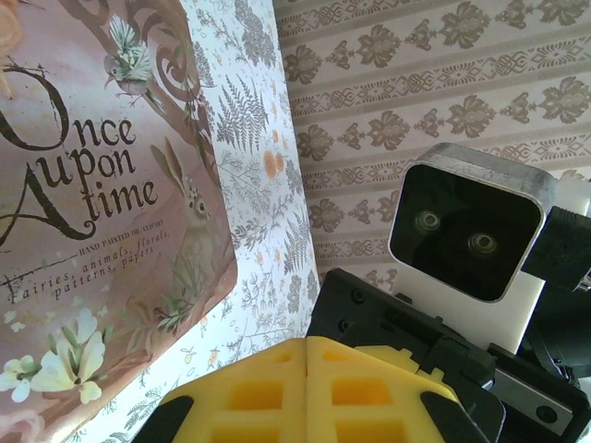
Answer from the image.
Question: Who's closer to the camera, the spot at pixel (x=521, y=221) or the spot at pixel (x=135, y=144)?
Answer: spot at pixel (x=521, y=221)

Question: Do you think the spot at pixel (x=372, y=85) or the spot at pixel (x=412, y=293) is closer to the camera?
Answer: spot at pixel (x=412, y=293)

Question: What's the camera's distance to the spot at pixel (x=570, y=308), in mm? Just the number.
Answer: 168

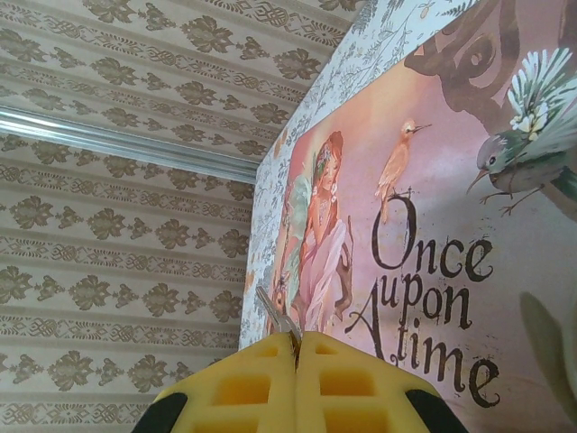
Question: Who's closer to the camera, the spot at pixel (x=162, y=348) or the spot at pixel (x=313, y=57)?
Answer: spot at pixel (x=313, y=57)

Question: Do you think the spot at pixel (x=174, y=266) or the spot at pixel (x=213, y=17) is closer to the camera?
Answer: spot at pixel (x=213, y=17)

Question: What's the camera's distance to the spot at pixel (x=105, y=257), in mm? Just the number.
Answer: 715

